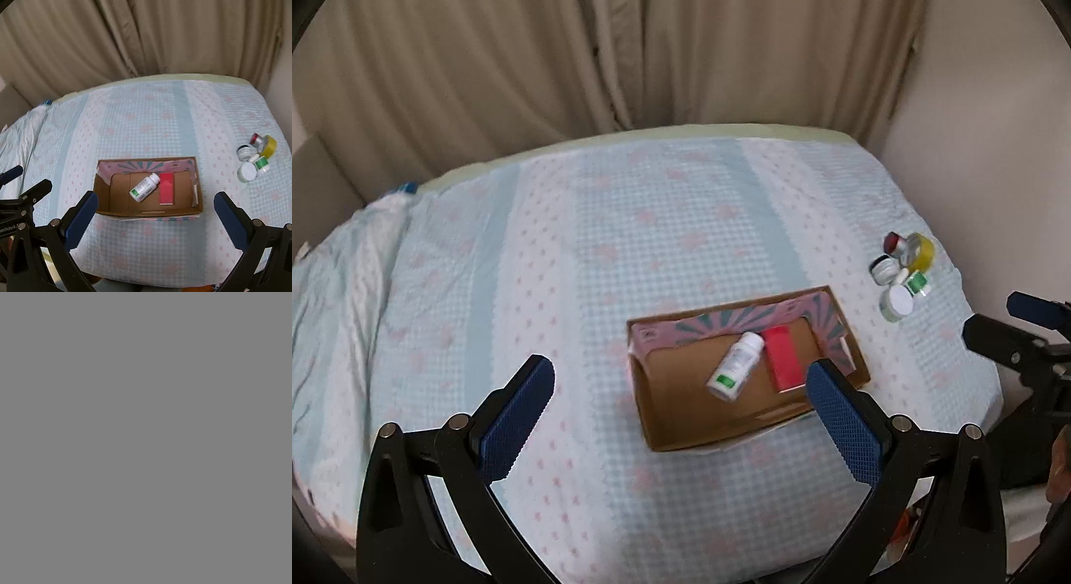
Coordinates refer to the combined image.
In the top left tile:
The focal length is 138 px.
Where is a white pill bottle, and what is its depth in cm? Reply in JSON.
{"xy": [145, 187], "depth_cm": 42.6}
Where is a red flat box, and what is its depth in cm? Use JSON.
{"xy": [167, 188], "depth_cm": 43.1}
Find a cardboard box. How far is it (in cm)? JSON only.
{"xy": [103, 193], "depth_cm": 41.8}
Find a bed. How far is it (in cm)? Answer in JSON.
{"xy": [146, 108], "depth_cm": 63.2}
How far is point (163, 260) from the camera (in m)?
0.34
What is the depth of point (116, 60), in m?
0.68
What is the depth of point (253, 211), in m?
0.36
